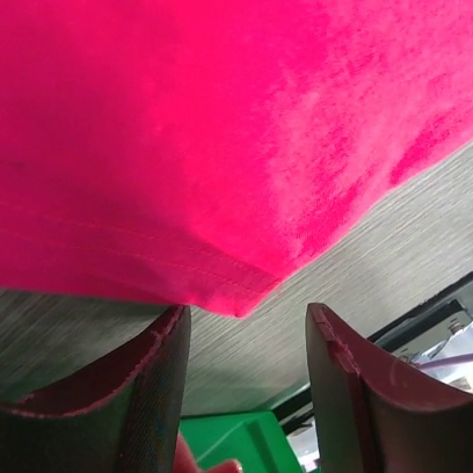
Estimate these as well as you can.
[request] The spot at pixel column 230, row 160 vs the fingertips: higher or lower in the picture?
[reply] higher
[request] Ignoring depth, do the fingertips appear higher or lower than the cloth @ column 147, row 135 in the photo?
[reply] lower
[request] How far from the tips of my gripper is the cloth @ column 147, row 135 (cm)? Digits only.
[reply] 7.8
